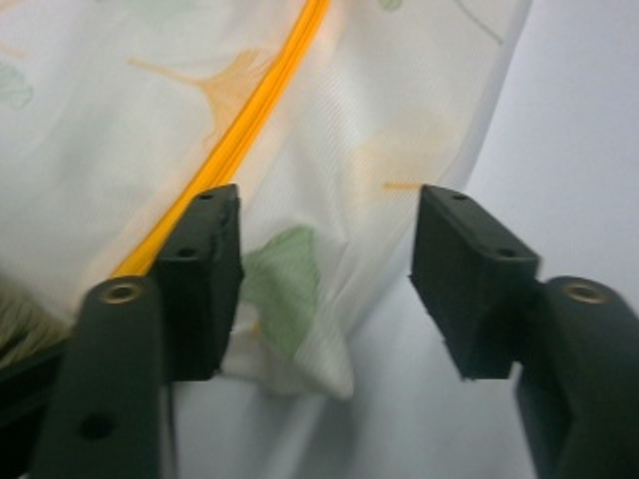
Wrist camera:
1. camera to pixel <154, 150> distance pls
160 mm
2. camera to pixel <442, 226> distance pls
86 mm
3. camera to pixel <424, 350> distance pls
129 mm
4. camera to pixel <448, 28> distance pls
195 mm
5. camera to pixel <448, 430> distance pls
118 mm
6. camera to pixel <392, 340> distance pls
129 mm
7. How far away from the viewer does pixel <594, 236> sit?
150 mm
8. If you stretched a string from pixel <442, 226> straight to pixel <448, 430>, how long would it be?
64 mm
